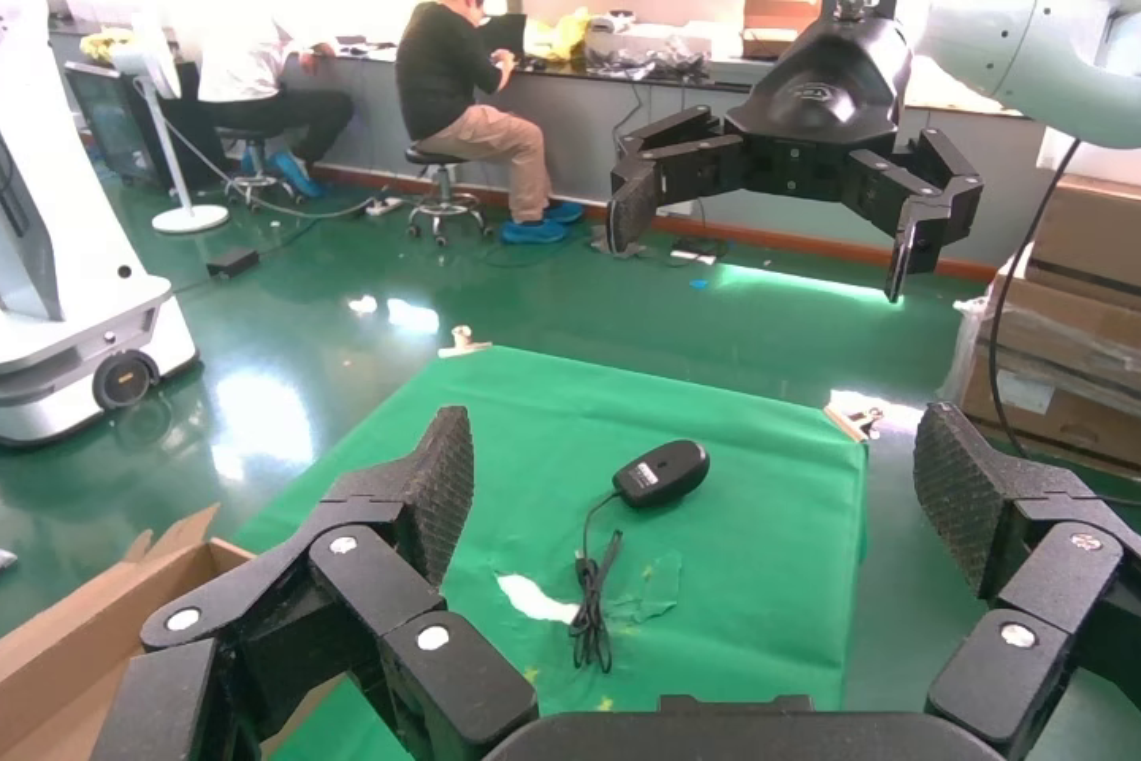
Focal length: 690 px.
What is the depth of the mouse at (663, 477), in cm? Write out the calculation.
Real size: about 6.2 cm
Edge pixels: (650, 450), (675, 500)
Size in the image = sqrt((675 - 650)^2 + (500 - 450)^2) = 56 px
Depth = focal length * real size / size in the image = 690 * 6.2 / 56 = 76.4 cm
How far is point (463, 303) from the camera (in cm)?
287.5
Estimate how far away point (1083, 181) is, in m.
1.69
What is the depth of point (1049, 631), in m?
0.08
